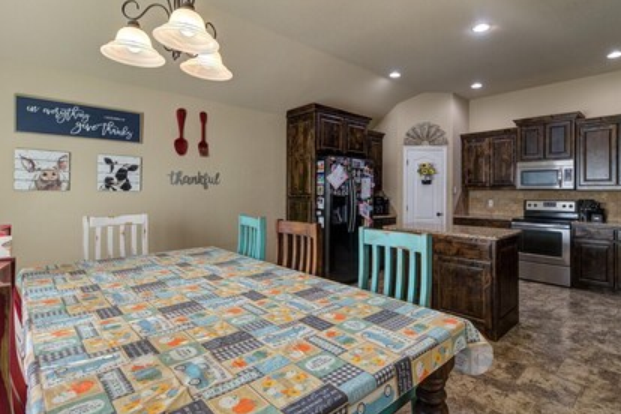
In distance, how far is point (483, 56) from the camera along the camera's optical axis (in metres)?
3.68

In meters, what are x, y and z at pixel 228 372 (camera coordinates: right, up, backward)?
(-0.20, -0.42, -0.92)

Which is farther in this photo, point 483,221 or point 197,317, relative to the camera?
point 483,221

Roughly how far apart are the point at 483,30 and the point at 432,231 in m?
2.07

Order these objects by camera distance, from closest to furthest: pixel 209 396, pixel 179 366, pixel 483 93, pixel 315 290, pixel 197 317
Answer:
pixel 209 396 → pixel 179 366 → pixel 197 317 → pixel 315 290 → pixel 483 93

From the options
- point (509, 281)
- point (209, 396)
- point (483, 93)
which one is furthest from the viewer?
point (483, 93)

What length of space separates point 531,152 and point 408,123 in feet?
6.36

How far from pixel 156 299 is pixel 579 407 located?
7.85ft

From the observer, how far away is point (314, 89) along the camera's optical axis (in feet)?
14.5

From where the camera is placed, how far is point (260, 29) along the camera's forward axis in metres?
3.36

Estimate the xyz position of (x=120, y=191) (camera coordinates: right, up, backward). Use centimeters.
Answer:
(-180, 17, -354)

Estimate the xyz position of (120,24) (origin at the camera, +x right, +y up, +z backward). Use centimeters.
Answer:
(-155, 155, -298)

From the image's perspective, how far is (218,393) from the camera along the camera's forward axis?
82cm

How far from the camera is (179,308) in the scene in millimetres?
1442

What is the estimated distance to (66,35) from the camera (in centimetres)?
296

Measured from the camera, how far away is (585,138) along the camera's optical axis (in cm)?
399

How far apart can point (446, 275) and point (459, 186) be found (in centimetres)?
288

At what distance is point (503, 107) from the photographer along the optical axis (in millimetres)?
5068

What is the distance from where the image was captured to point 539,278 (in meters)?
4.20

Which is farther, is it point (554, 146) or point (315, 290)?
point (554, 146)

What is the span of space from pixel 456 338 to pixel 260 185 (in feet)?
12.1

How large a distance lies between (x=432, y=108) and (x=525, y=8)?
2.64m

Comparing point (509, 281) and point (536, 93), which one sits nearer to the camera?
point (509, 281)
